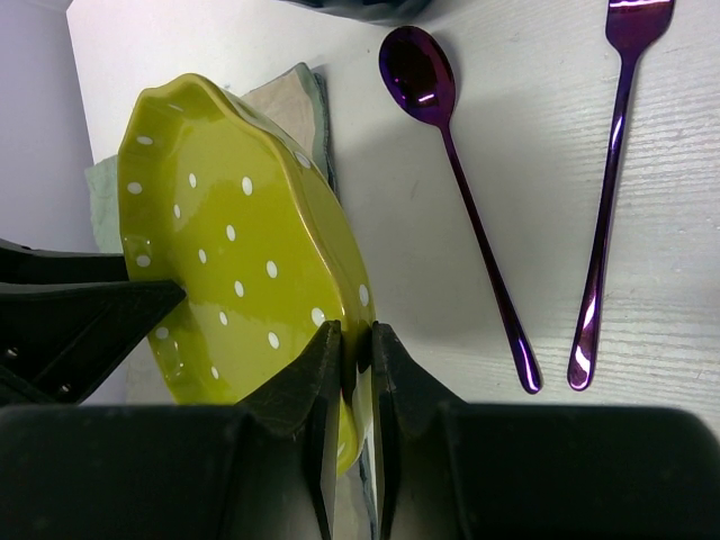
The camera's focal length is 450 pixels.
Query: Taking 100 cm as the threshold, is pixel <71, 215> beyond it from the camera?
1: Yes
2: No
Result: 2
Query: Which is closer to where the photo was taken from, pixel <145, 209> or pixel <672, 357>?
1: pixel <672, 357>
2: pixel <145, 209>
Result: 1
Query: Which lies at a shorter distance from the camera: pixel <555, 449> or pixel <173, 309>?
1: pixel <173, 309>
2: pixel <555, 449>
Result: 2
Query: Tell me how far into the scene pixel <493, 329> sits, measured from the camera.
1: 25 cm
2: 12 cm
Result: 1
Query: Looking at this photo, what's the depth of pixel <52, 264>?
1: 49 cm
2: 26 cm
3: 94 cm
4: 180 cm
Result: 2
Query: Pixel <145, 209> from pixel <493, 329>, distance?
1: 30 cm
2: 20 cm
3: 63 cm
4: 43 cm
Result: 2
